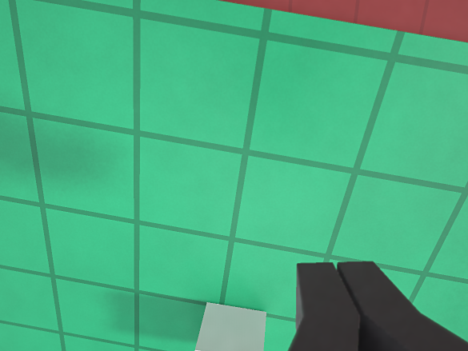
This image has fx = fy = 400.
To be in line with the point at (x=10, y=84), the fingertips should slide 0.111m left.
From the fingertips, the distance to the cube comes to 0.083m.
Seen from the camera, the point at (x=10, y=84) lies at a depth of 0.148m.
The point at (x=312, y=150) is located 0.060m from the end effector's fingertips.
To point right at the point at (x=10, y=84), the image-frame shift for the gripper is up.
